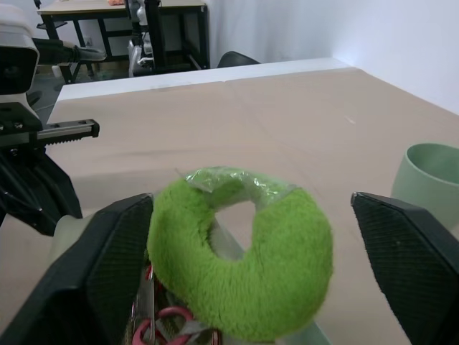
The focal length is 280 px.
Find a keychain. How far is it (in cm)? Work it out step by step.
Location: (243, 265)
Edges: (221, 330), (258, 173)
Size in the image = √((258 − 221)² + (330 − 173)²) = 161 px
Actual size ≈ 5.4 cm
Depth = focal length × actual size ÷ size in the image = 280 × 5.4 ÷ 161 = 9.4 cm
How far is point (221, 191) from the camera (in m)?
0.102
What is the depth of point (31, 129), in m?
0.180
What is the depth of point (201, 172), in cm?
11.1
